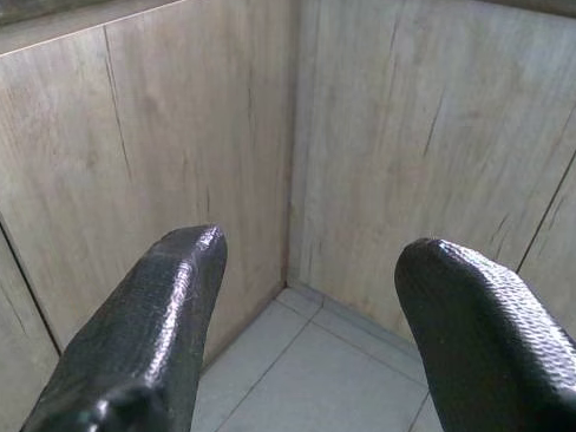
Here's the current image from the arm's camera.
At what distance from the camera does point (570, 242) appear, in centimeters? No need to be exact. The depth is 68 cm.
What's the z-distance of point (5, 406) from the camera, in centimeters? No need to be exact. Its depth is about 56 cm.
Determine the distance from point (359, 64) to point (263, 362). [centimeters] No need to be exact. ~60 cm
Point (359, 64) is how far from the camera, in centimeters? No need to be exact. Approximately 72 cm.
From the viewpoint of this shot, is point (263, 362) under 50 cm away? No
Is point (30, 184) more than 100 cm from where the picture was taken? No
